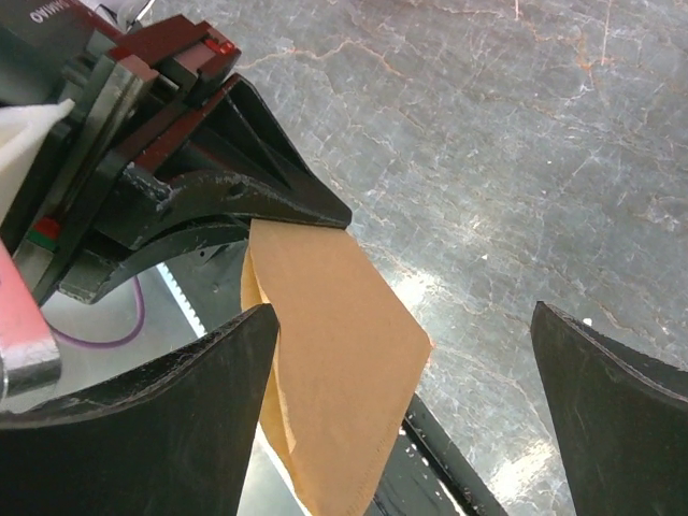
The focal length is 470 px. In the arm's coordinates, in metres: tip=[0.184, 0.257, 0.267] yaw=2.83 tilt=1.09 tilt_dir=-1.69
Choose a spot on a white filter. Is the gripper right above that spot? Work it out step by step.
White filter: pixel (0, 134)
Where the gripper would land: (509, 327)
Gap right in the image ≈ -0.056 m
Gap up in the image ≈ 0.033 m
Image right, in the arm's axes = (cos(yaw), sin(yaw)) = (cos(2.83), sin(2.83)) = (-0.952, 0.307)
Image up, in the arm's axes = (-sin(yaw), cos(yaw)) = (-0.307, -0.952)
Move = gap right × image right + gap up × image up = -0.056 × (-0.952, 0.307) + 0.033 × (-0.307, -0.952) = (0.043, -0.049) m
New position = tip + move = (0.184, 0.257) + (0.043, -0.049) = (0.227, 0.208) m
Length of the move = √(0.043² + (-0.049)²) = 0.065 m
Lined up (within 0.02 m)? 0.065 ≥ 0.02, so no
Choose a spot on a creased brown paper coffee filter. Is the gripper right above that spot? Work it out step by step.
Creased brown paper coffee filter: pixel (352, 354)
Where the gripper would land: (509, 327)
Gap right in the image ≈ -0.029 m
Gap up in the image ≈ -0.014 m
Image right, in the arm's axes = (cos(yaw), sin(yaw)) = (cos(2.83), sin(2.83)) = (-0.952, 0.307)
Image up, in the arm's axes = (-sin(yaw), cos(yaw)) = (-0.307, -0.952)
Move = gap right × image right + gap up × image up = -0.029 × (-0.952, 0.307) + (-0.014) × (-0.307, -0.952) = (0.032, 0.004) m
New position = tip + move = (0.184, 0.257) + (0.032, 0.004) = (0.216, 0.261) m
Length of the move = √(0.032² + 0.004²) = 0.032 m
Lined up (within 0.02 m)? 0.032 ≥ 0.02, so no
